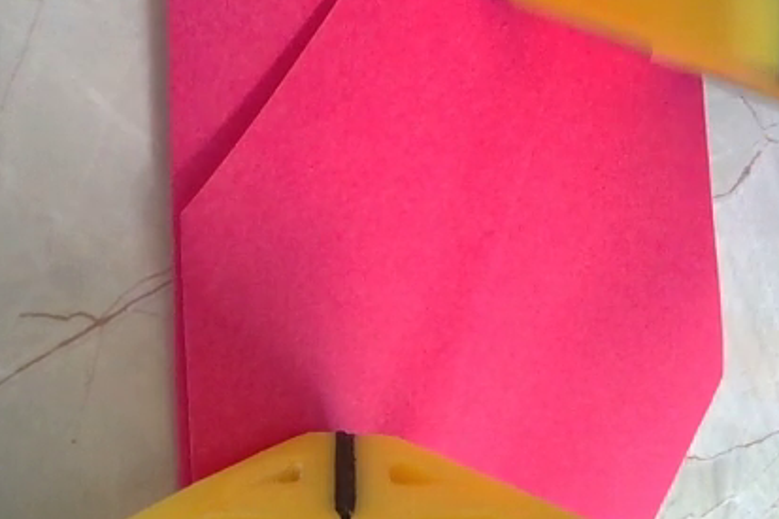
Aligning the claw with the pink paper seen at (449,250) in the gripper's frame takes 1.4 cm right and 2.1 cm up.
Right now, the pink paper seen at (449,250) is 3.2 cm from the gripper tips.
